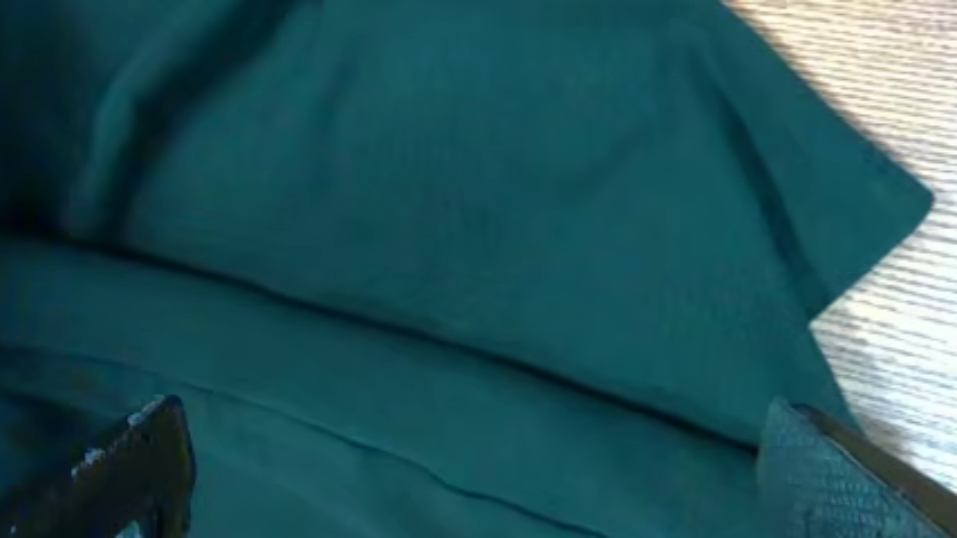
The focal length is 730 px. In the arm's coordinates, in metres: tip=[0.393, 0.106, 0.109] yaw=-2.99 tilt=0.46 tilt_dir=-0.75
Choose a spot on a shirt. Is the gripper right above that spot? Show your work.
Shirt: at (456, 151)
Where the gripper would land: (617, 263)
Error right in the image ~ -0.049 m
Error up in the image ~ 0.031 m
Image right, in the arm's axes = (cos(yaw), sin(yaw)) = (cos(-2.99), sin(-2.99)) = (-0.989, -0.151)
Image up, in the arm's axes = (-sin(yaw), cos(yaw)) = (0.151, -0.989)
Move = error right * image right + error up * image up = -0.049 * (-0.989, -0.151) + 0.031 * (0.151, -0.989) = (0.053, -0.023) m
Goal = tip + move = (0.393, 0.106) + (0.053, -0.023) = (0.446, 0.083) m
Distance to move = sqrt(0.053**2 + (-0.023)**2) = 0.058 m
Lined up (within 0.02 m)? 0.058 >= 0.02, so no
